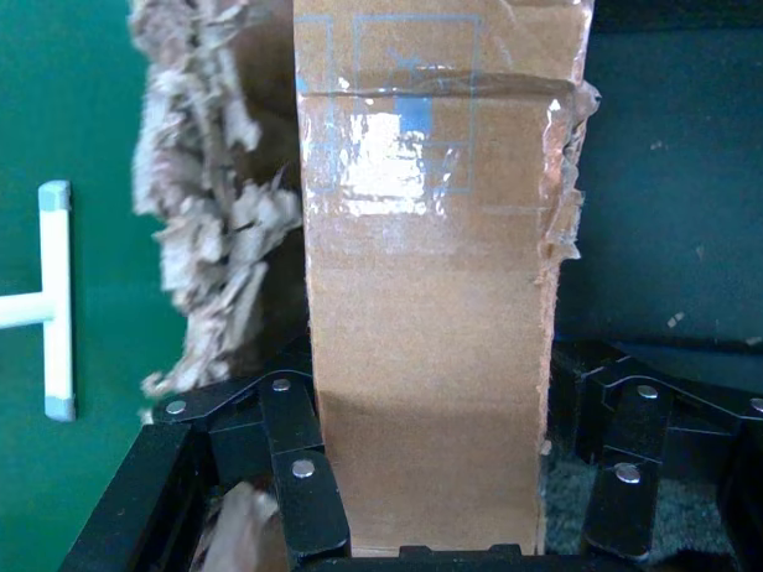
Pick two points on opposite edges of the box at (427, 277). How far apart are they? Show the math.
Physical size: about 5.3 cm
Edges: (306, 277), (556, 277)
Size in pixels = 556 - 306 = 250 px
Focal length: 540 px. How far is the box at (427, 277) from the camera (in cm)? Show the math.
Distance = focal length * physical size / size in pixels = 540 * 5.3 / 250 = 11.4 cm
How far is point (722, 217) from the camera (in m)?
0.284
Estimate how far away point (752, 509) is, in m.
0.099
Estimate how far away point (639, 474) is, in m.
0.093
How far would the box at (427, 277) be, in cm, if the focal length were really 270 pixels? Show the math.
Distance = focal length * physical size / size in pixels = 270 * 5.3 / 250 = 5.7 cm
